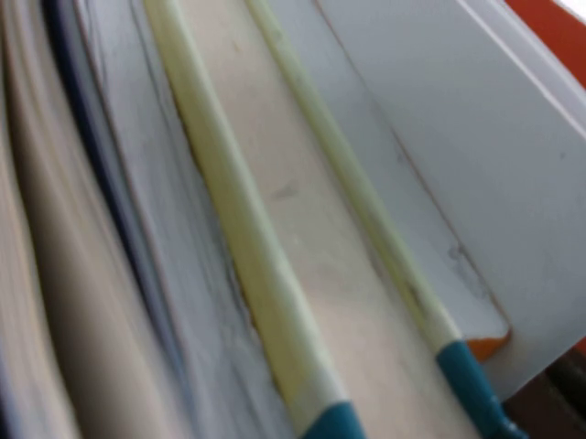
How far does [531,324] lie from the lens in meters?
0.10

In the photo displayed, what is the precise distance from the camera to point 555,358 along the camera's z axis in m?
0.10

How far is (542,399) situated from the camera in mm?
84

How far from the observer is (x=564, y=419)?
0.08 metres
